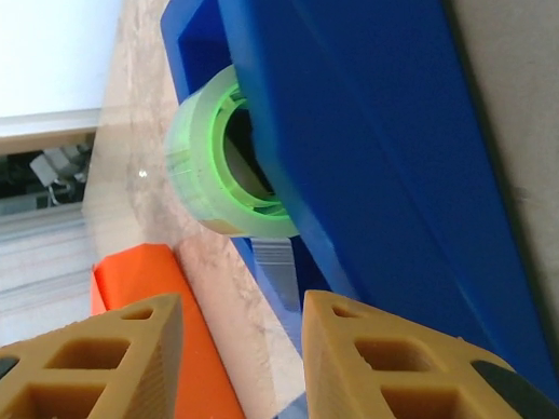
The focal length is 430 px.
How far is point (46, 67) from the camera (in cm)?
55.2
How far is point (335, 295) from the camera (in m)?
0.087
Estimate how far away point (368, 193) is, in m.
0.095
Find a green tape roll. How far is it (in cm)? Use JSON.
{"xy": [218, 180], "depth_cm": 9.7}
